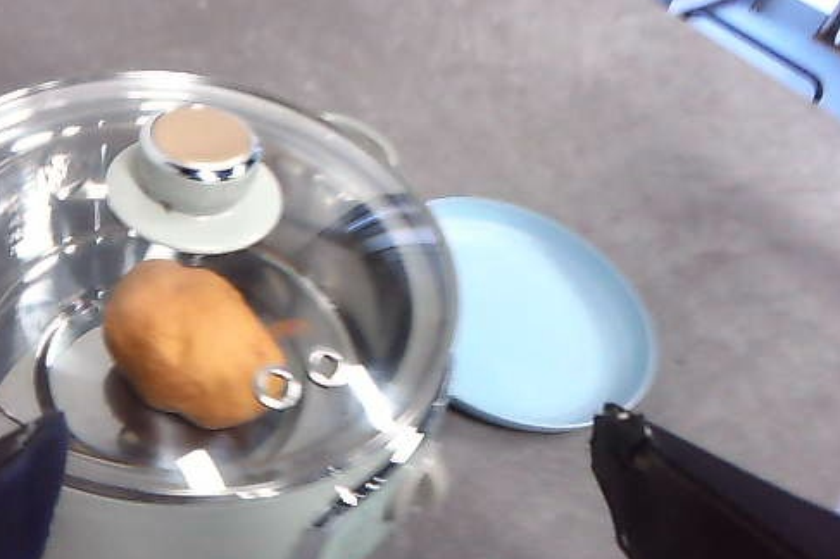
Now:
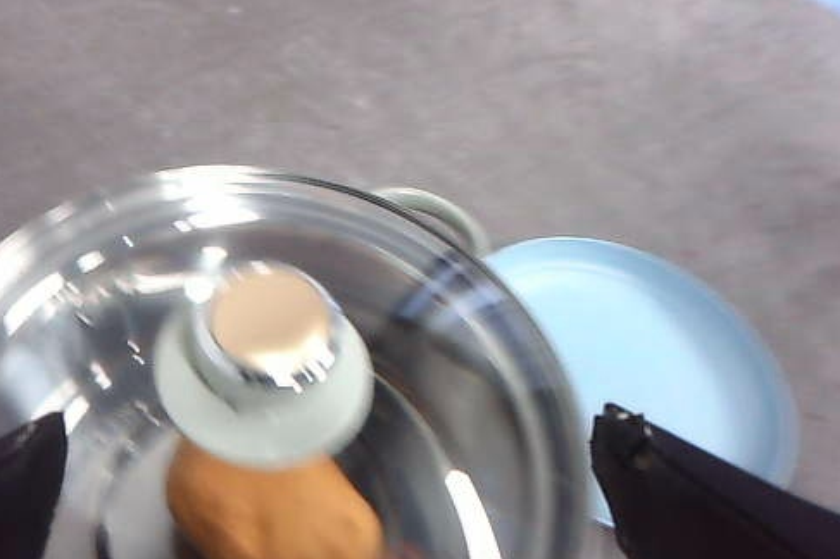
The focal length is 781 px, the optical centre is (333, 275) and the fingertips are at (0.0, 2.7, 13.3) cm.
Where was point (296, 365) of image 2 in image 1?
[219, 167]
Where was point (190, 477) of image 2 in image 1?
[128, 304]
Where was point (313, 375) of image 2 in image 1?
[232, 172]
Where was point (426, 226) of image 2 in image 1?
[343, 134]
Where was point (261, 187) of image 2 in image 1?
[211, 94]
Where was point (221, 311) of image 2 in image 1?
[164, 128]
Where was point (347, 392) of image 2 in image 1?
[260, 209]
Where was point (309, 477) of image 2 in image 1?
[227, 307]
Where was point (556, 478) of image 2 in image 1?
[434, 316]
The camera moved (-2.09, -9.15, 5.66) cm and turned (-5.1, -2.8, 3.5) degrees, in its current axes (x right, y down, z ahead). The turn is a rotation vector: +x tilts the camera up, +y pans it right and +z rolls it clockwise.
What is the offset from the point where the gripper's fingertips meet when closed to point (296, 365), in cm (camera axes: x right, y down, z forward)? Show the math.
Same point in image 1: (219, 167)
Lens distortion: small
Without the rotation = (219, 167) rotated by (5.1, 2.8, -3.5) degrees = (248, 102)
Disparity in y = 102 - 365 = -263 px
Pixels from centre = 102 - 275 = -173 px
Depth = (focal length * move down - pixels from centre * move ahead) / disparity = (781 * (-9.15) - (-173) * 5.66) / (-263) = (-7146.15 - (-979.18)) / (-263) = -6166.97 / (-263) = 23.4 cm
Right of the camera = (x - centre x) * depth / focal length = (296 - 333) * 23.4 / 781 = -1.1 cm
Down from the camera = (y - centre y) * depth / focal length = (365 - 275) * 23.4 / 781 = 2.7 cm
From the fingertips = (right, down, depth) - fingertips = (-1.1, 2.7, 23.4) - (0.0, 2.7, 13.3) = (-1.1, 0.0, 10.1) cm
Between the fingers? no
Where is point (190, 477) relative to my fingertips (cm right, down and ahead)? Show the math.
Same point in image 1: (128, 304)
Lens distortion: small
Without the rotation = (128, 304) rotated by (5.1, 2.8, -3.5) degrees = (168, 246)
Disparity in y = 246 - 477 = -231 px
Pixels from centre = 246 - 275 = -29 px
Depth = (focal length * move down - pixels from centre * move ahead) / disparity = (781 * (-9.15) - (-29) * 5.66) / (-231) = (-7146.15 - (-164.14)) / (-231) = -6982.01 / (-231) = 30.2 cm
Right of the camera = (x - centre x) * depth / focal length = (190 - 333) * 30.2 / 781 = -5.5 cm
Down from the camera = (y - centre y) * depth / focal length = (477 - 275) * 30.2 / 781 = 7.8 cm
From the fingertips = (right, down, depth) - fingertips = (-5.5, 7.8, 30.2) - (0.0, 2.7, 13.3) = (-5.5, 5.1, 16.9) cm
Between the fingers? no
